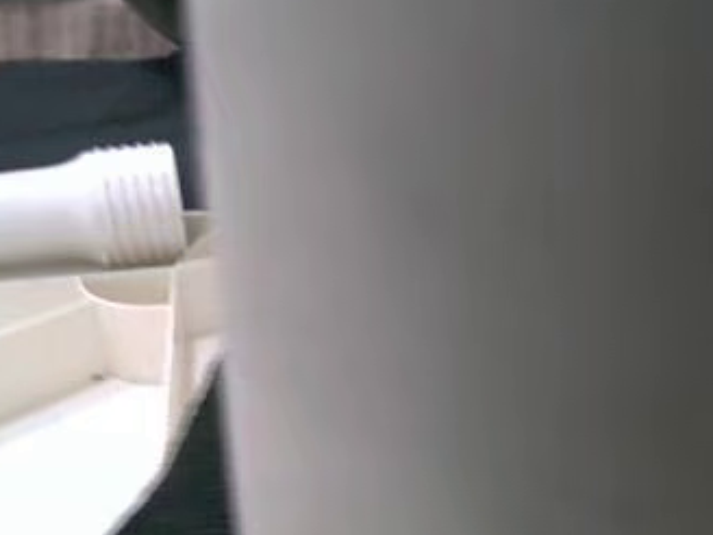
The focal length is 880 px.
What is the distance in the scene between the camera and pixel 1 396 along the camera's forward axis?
0.301 m

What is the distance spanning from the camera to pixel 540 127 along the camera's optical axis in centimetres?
4.8

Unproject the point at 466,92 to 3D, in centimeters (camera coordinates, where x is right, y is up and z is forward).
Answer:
(0.6, 1.0, 4.8)

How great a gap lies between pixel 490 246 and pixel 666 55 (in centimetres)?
1.4

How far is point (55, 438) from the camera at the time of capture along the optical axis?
0.965 ft

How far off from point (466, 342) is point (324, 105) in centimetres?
1.6

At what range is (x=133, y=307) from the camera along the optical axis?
324 millimetres

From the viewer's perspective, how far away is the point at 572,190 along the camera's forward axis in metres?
0.048

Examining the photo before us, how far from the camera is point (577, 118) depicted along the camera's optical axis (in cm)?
4.7

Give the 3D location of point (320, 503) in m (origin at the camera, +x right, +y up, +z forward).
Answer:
(-0.002, -0.016, 0.060)

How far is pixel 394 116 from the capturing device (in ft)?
0.164

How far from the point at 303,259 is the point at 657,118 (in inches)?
0.89

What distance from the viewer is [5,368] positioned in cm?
30.4

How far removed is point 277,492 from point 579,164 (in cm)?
3.1

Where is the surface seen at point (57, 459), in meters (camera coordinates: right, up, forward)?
(-0.093, -0.061, 0.284)

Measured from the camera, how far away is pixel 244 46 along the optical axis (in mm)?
52
